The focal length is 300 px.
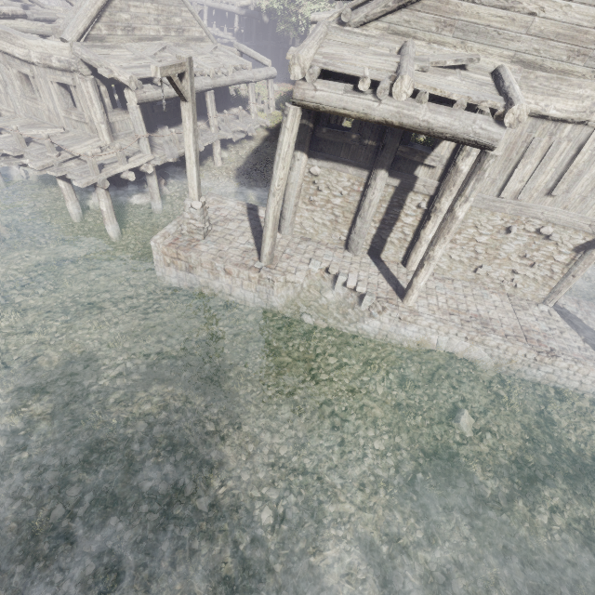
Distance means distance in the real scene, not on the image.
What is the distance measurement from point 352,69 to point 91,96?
1061cm

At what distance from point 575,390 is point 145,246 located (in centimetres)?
1541

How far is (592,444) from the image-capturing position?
7832 millimetres

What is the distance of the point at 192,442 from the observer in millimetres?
6781

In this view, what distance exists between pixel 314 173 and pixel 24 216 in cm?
1215

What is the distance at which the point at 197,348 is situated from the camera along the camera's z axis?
28.3 ft

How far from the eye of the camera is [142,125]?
11.4 meters

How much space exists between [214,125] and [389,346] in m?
13.6

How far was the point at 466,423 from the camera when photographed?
775 cm

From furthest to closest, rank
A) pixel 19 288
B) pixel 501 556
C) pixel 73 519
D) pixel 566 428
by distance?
1. pixel 19 288
2. pixel 566 428
3. pixel 501 556
4. pixel 73 519

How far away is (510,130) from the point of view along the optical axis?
7801mm

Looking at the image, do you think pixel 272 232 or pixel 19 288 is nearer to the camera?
pixel 272 232

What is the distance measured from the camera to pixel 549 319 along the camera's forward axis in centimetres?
996

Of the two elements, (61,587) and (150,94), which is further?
(150,94)

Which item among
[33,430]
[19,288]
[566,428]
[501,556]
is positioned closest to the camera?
[501,556]

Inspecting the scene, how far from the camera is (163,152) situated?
12.7 metres

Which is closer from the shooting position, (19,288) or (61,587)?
(61,587)

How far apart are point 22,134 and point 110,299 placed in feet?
24.2

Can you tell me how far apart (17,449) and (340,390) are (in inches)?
290

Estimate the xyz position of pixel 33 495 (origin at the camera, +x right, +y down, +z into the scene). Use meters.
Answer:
(-5.08, 3.80, 5.72)

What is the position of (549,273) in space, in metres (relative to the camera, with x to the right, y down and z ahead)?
(8.40, -0.79, 9.90)

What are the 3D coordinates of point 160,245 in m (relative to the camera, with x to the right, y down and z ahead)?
(-4.36, -1.64, 9.46)

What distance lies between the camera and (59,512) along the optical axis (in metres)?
5.56
